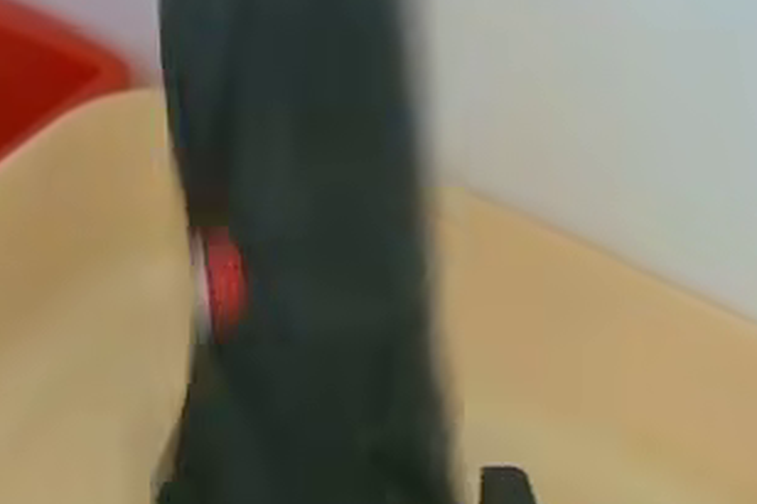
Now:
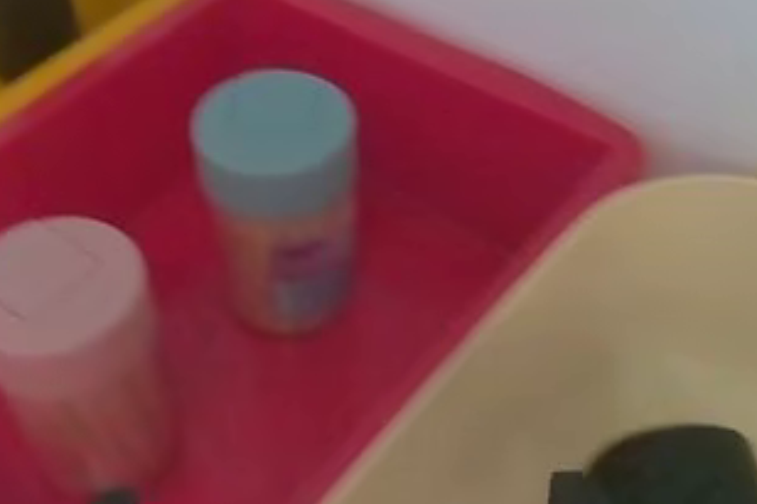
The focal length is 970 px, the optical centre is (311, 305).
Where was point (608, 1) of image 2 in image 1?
out of view
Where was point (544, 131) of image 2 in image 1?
[43, 58]
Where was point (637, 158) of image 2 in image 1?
[124, 78]
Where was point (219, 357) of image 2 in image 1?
out of view
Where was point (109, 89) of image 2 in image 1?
out of view
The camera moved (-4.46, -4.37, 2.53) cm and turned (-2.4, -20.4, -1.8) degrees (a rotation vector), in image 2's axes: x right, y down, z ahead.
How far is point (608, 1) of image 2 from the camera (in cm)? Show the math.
In image 1: out of view, so can't triangulate
Estimated depth ≈ 30.0 cm
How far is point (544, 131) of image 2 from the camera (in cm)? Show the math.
In image 1: (43, 58)
Lens distortion: small
With the camera's turn undone = (43, 58) rotated by (2.4, 20.4, 1.8) degrees = (402, 20)
Shift in x = 402 − 544 = -142 px
Pixels from centre = 402 − 311 = 91 px
Depth = (focal length × move right − pixels from centre × move ahead) / shift = (970 × (-4.46) − 91 × 2.53) / (-142) = (-4326.2 − 230.23) / (-142) = -4556.43 / (-142) = 32.1 cm
